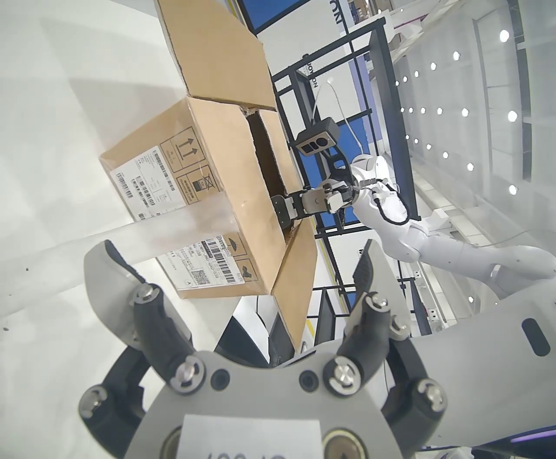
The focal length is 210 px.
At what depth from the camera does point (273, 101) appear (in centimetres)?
42.5

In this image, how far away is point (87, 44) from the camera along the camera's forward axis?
0.257m

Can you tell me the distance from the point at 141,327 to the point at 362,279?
0.098m

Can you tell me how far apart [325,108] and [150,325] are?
3189 millimetres

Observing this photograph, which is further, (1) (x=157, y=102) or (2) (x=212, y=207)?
(1) (x=157, y=102)

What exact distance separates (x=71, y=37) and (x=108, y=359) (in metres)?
0.410

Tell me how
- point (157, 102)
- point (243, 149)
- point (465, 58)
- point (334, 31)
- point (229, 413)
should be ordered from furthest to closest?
point (465, 58) > point (334, 31) > point (157, 102) > point (243, 149) > point (229, 413)

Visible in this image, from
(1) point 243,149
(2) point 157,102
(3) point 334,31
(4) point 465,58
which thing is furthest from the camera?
(4) point 465,58

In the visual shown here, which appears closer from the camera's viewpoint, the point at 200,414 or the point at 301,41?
the point at 200,414

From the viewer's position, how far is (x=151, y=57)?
1.187 ft

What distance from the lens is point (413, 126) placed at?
480.3 cm

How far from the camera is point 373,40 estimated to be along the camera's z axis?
2.462 ft

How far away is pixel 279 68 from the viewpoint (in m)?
2.617

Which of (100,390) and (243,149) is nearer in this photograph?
(100,390)

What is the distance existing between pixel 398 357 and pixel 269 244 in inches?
8.77

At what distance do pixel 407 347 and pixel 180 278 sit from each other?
11.31 inches

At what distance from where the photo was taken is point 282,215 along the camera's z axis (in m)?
0.373

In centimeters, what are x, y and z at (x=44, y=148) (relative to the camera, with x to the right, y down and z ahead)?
(-23.7, -9.0, 20.3)

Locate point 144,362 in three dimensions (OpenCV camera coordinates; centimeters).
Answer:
(-4.8, 5.1, 7.9)

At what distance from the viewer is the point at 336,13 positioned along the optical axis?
2.153m

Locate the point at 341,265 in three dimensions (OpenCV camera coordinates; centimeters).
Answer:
(142.5, 60.3, 390.3)

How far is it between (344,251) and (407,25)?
181.77 inches

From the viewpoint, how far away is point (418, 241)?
1.689 ft
